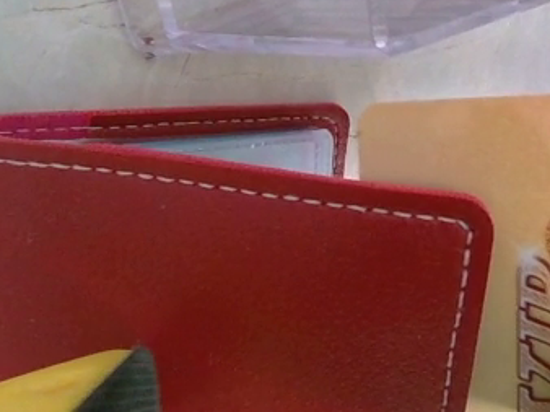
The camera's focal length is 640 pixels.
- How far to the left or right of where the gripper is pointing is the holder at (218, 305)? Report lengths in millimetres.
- left: 19 millimetres
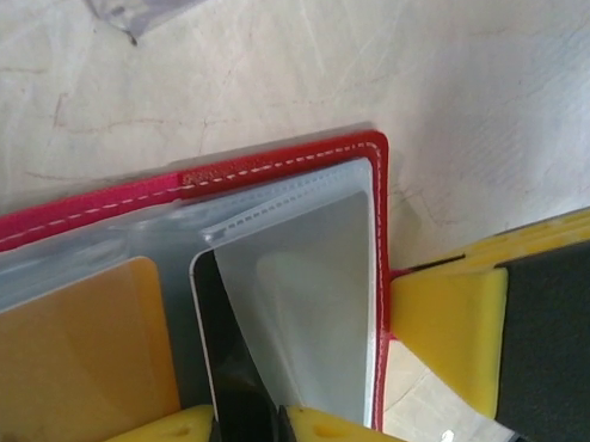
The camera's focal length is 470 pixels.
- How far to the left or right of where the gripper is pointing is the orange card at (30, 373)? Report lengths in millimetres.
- left: 32 millimetres
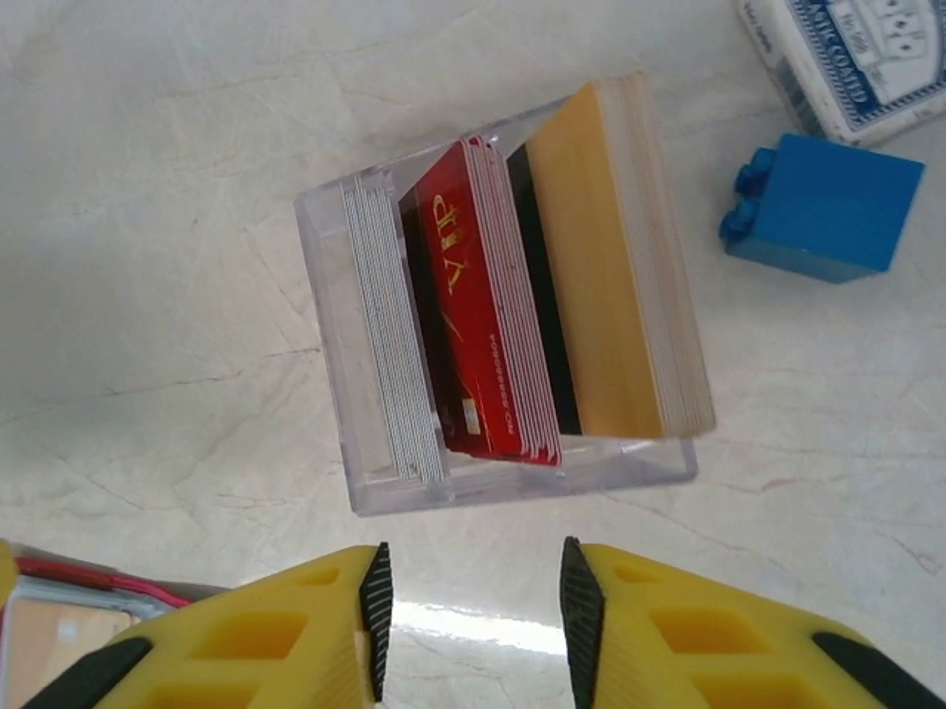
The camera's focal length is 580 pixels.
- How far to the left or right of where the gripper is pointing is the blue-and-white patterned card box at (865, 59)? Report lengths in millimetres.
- right: 118 millimetres
